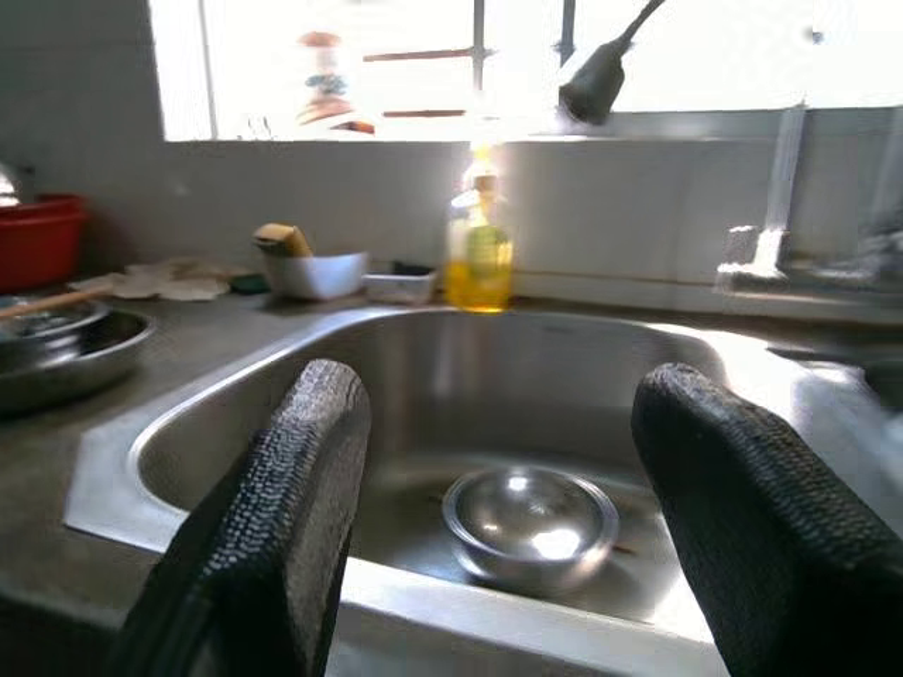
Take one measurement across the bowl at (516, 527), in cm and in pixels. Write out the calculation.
True size ≈ 14.8 cm
Edges: (443, 513), (612, 547)
Size in the image = √((612 − 443)² + (547 − 513)²) = 172 px
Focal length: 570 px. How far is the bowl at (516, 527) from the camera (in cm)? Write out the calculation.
Distance from the camera = focal length × true size ÷ size in the image = 570 × 14.8 ÷ 172 = 49.0 cm
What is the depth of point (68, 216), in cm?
76.3
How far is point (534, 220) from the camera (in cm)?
67.6
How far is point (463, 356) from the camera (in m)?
0.66
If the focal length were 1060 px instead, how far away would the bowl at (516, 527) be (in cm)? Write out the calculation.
Distance from the camera = focal length × true size ÷ size in the image = 1060 × 14.8 ÷ 172 = 91.2 cm
